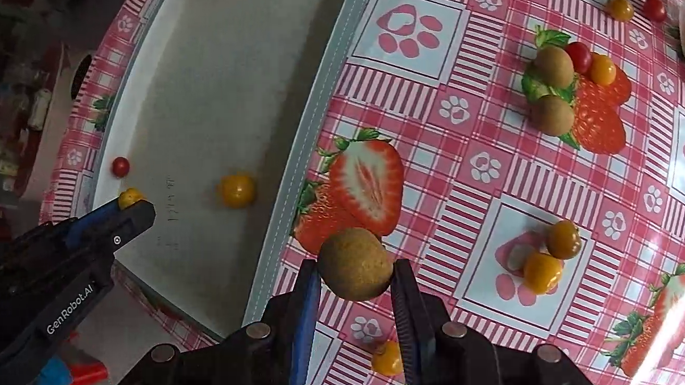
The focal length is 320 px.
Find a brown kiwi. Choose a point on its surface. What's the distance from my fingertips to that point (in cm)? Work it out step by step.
Where the fingertips would meet: pixel (356, 277), depth ≈ 12.9 cm
Brown kiwi: pixel (355, 261), depth ≈ 10.7 cm
Ahead = object depth - fingertip depth = 10.7 - 12.9 = -2.2 cm
Right of the fingertips ≈ 0.0 cm
Down from the fingertips ≈ -1.2 cm
Straight-line distance = √(ahead² + right² + down²) = √((-2.2)² + 0.0² + (-1.2)²) = 2.5 cm
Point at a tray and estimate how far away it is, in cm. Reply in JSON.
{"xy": [305, 126], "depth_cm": 18.3}
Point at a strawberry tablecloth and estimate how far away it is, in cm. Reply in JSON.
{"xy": [414, 42], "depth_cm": 20.2}
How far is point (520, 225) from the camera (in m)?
0.174
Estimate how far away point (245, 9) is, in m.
0.241
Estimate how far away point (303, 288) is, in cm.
9.8
